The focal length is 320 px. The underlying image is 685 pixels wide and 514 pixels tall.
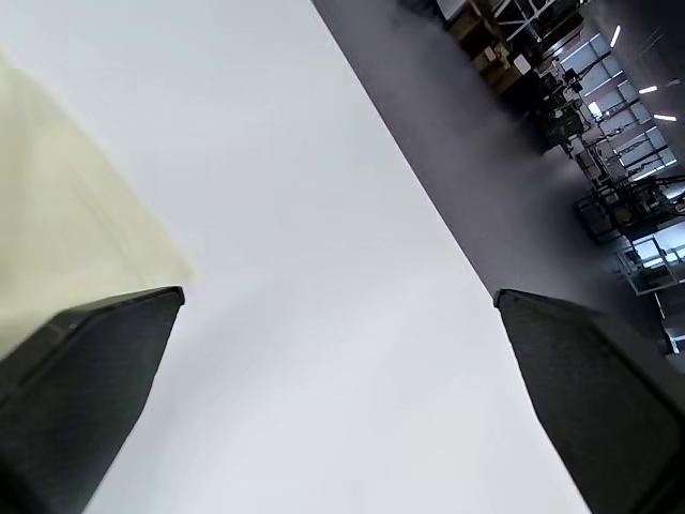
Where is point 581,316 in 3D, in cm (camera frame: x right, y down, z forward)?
(4.8, 0.8, 6.5)

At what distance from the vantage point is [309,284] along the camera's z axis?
195 mm

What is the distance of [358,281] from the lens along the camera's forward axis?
0.22 meters

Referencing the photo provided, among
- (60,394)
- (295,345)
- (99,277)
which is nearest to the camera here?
(60,394)

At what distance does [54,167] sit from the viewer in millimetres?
128

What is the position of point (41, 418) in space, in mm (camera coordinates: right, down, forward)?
(-46, 22, 49)

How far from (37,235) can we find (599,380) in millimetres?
170

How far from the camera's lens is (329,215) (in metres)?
0.23

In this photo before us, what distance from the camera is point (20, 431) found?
0.04 meters

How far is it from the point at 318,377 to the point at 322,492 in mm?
51

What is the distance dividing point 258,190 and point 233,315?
0.08 m

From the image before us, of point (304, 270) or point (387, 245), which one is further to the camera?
point (387, 245)

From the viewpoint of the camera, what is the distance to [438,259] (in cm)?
30.9

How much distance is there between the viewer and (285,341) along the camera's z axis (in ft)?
0.55

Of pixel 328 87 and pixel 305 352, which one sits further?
pixel 328 87

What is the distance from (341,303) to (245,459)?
100 millimetres

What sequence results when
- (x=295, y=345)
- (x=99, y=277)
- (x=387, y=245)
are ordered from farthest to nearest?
(x=387, y=245) > (x=295, y=345) > (x=99, y=277)

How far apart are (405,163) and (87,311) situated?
1.073 feet

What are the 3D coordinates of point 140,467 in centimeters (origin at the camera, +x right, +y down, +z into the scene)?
(-6.9, 6.6, 11.1)

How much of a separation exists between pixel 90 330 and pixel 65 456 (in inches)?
0.84

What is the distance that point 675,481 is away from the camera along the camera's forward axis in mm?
44

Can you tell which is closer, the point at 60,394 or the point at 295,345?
the point at 60,394

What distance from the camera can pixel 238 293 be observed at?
0.16 metres
